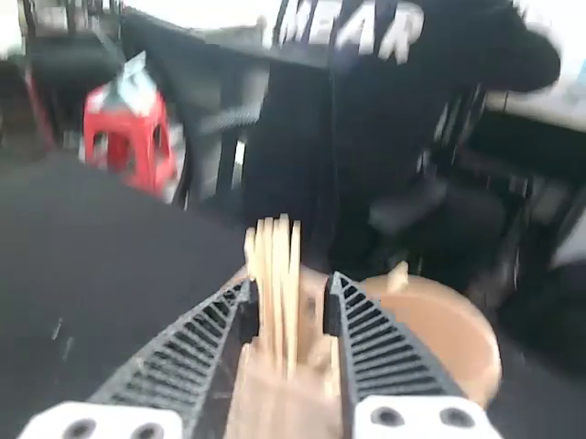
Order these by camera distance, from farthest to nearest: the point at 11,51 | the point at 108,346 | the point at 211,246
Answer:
the point at 11,51 > the point at 211,246 > the point at 108,346

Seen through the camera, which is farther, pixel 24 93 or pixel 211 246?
pixel 24 93

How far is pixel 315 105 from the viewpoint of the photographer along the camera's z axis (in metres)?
0.635

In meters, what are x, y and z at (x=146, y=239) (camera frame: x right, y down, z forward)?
(-0.188, 0.023, 0.491)

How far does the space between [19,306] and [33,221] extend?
0.445ft

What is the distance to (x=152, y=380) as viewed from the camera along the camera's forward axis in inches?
3.33

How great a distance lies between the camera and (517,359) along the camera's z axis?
38.9 cm

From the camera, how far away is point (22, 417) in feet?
1.014

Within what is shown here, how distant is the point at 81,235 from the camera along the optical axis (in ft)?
1.586

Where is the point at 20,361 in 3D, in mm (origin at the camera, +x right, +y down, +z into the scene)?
(-241, 120, 348)

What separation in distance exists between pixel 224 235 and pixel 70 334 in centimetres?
19.3

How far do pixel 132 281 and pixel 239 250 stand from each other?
0.120 metres

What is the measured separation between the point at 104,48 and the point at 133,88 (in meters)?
0.274

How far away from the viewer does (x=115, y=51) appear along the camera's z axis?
1.698 meters

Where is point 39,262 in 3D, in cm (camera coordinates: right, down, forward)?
(-28.5, 4.6, 44.4)

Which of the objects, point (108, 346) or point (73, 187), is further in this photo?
point (73, 187)

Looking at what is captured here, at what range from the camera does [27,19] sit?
1.743 meters

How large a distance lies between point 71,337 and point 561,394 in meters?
0.441

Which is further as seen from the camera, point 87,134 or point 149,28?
point 87,134

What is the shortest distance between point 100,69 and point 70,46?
151 mm

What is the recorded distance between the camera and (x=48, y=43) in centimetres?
164.8

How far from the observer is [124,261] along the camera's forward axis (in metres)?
0.459

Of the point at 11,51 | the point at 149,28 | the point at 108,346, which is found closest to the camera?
the point at 108,346
